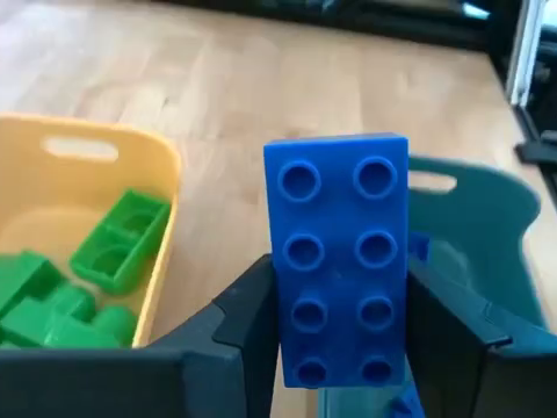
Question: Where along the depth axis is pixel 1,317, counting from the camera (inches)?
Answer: ~8.3 in

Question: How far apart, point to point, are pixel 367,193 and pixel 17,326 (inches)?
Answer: ~8.3 in

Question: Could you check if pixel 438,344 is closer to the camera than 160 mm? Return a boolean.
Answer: true

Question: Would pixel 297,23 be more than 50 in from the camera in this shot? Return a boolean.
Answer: false

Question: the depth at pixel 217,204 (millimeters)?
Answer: ~309 mm

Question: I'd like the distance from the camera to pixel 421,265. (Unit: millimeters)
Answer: ~94 mm

